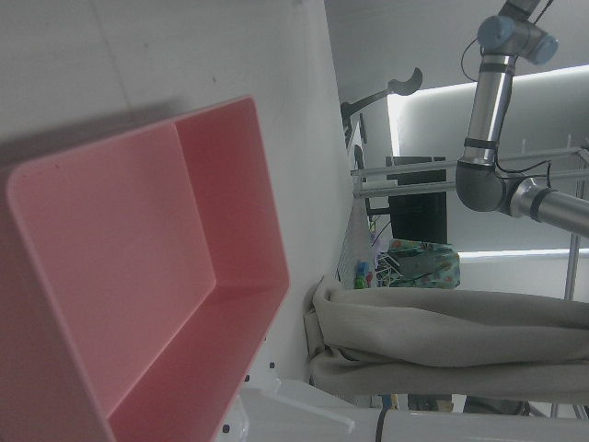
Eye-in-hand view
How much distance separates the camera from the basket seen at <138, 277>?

About 40.2 cm.

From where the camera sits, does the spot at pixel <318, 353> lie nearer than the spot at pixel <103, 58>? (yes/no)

No.

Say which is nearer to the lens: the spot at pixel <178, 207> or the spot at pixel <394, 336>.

The spot at pixel <178, 207>.

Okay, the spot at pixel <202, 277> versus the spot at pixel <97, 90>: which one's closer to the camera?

The spot at pixel <97, 90>.

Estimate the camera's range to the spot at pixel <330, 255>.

About 106.4 cm.

